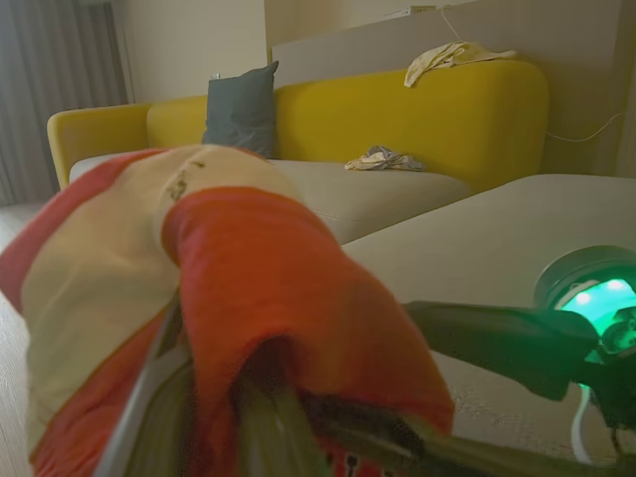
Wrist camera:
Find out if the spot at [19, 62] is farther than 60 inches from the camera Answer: Yep
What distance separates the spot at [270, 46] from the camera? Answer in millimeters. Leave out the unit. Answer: 2300
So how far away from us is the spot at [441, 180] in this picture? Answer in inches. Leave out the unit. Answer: 53
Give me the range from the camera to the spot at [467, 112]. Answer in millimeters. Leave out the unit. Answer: 1396
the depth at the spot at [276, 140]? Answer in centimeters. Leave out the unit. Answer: 190
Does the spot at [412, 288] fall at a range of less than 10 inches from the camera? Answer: Nope
